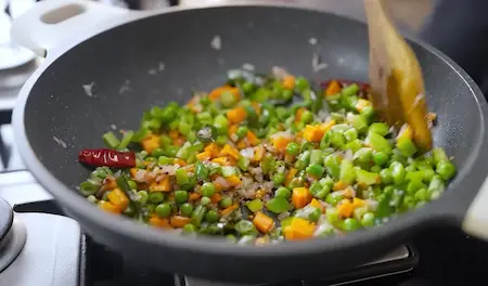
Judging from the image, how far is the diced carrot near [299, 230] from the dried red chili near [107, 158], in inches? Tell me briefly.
Looks like 5.2 inches.
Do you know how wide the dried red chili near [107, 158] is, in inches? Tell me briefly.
Maybe 0.4 inches.
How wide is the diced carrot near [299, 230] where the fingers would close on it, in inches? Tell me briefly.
0.5 inches or so.
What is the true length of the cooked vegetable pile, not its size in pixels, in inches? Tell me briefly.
Estimated 8.6 inches.
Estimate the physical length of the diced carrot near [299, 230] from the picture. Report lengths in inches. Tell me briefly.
Roughly 0.7 inches at its longest.
